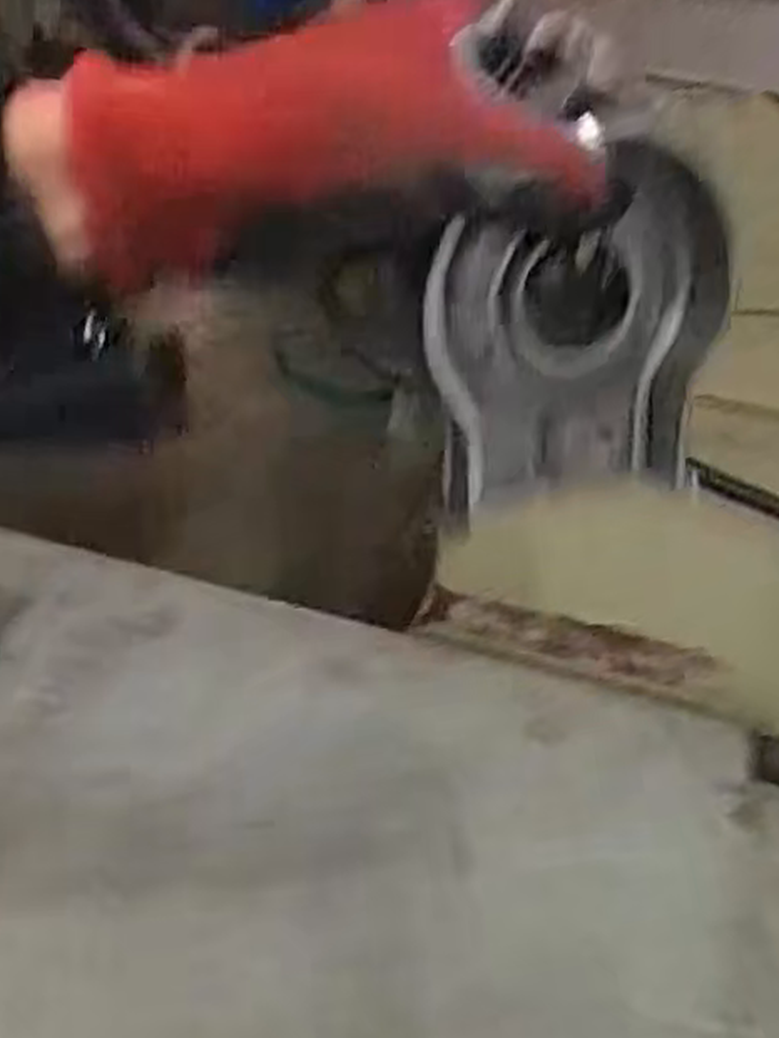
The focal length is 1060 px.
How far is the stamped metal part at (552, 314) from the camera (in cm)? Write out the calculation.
Edges: (619, 139), (619, 475)
Physical size ≈ 10.9 cm
Size in the image = 475 − 139 = 336 px
Distance = focal length × physical size / size in the image = 1060 × 10.9 / 336 = 34.4 cm
